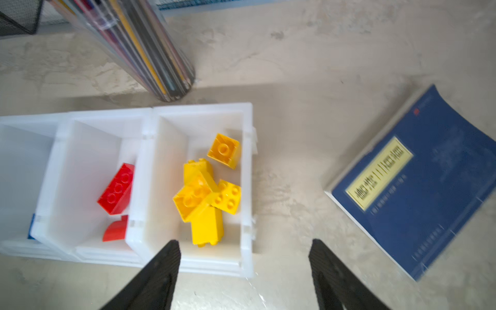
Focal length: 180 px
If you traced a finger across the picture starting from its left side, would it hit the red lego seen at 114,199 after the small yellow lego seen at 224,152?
No.
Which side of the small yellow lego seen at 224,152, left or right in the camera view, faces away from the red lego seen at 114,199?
Right.
